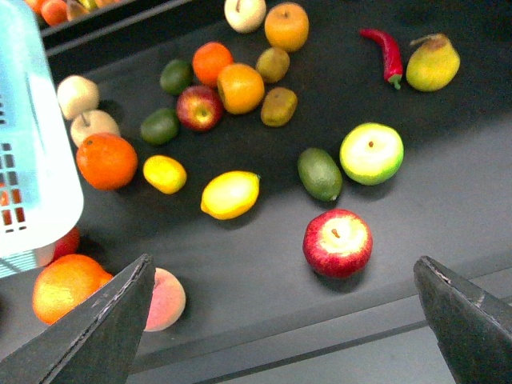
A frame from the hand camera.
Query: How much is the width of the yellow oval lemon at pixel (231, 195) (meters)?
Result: 0.082
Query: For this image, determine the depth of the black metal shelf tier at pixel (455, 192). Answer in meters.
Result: 0.432
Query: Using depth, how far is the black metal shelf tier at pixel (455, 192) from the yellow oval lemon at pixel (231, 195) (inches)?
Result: 12.1
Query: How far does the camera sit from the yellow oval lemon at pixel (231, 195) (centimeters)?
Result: 44.9
